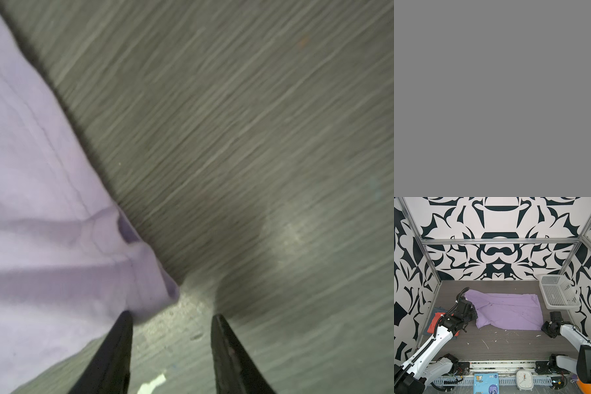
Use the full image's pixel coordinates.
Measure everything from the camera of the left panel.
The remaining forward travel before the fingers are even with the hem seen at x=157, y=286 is 11 mm.
